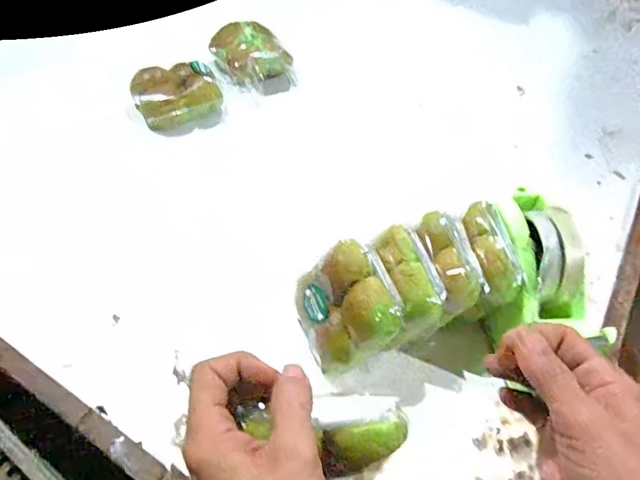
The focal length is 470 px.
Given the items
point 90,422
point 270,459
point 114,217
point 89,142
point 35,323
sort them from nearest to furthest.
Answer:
point 270,459 → point 90,422 → point 35,323 → point 114,217 → point 89,142

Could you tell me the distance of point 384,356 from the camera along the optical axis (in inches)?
18.19

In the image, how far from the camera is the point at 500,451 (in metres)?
0.428

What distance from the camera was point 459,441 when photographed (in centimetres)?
43.3

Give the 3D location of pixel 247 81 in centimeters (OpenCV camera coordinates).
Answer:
(-10.5, -23.0, 68.5)

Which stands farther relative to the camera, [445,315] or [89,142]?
[89,142]

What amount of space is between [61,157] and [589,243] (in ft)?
2.249

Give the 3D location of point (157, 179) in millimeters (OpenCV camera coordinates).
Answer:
(-212, -80, 615)

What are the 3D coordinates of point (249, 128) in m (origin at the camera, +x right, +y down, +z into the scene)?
(-0.101, -0.158, 0.670)

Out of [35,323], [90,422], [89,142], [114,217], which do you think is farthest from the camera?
[89,142]

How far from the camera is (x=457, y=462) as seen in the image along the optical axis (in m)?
0.422

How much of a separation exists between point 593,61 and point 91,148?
826mm

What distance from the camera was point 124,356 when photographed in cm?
44.6

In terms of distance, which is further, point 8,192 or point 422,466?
point 8,192

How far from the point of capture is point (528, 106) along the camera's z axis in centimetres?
74.5

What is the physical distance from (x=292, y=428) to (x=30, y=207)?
492 millimetres

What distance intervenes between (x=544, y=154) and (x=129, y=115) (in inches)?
23.62

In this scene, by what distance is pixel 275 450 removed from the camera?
22.1 cm

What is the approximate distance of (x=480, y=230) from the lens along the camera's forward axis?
0.446 meters

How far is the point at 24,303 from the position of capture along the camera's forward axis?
0.472 m

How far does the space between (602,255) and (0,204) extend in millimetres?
724
